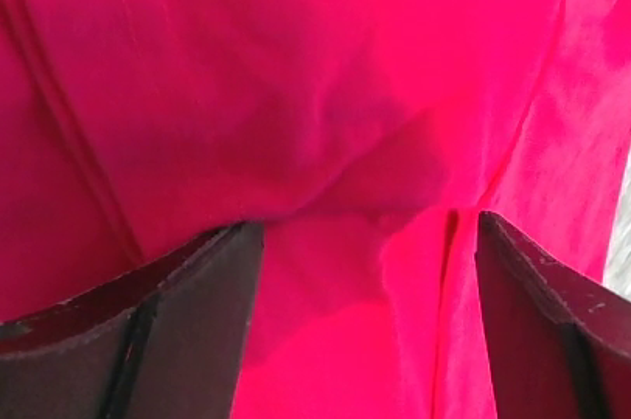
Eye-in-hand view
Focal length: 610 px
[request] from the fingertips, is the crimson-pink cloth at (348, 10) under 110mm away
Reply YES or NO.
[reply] YES.
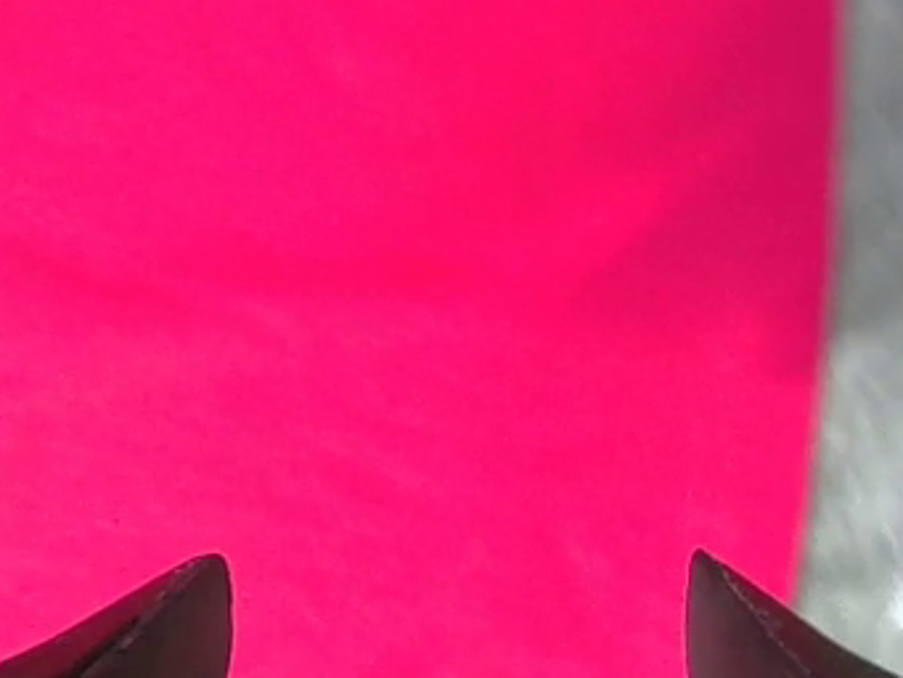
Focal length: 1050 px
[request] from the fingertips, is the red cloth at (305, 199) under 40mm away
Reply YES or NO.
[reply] NO.
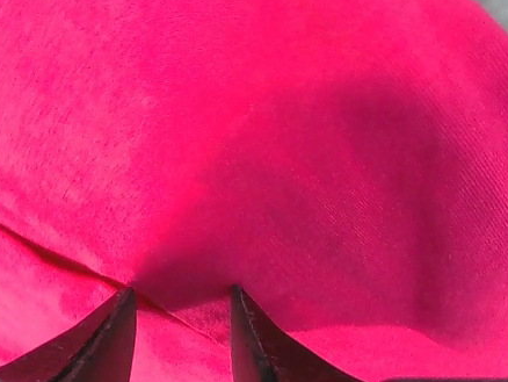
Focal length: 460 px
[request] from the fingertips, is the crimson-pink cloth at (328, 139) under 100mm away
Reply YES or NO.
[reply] YES.
